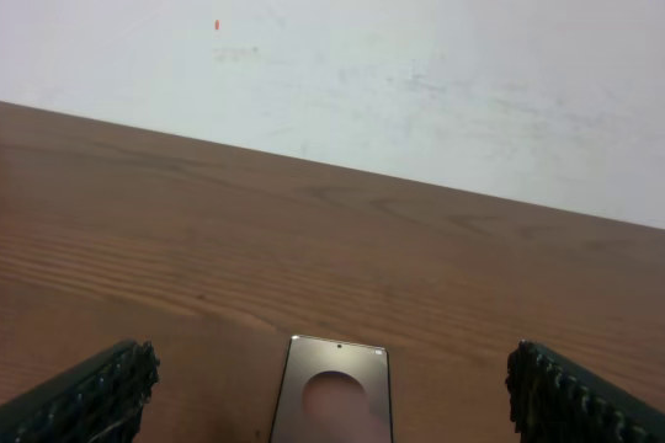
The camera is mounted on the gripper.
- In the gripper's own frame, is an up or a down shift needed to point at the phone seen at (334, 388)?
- down
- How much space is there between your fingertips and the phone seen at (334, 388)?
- 7.9 in
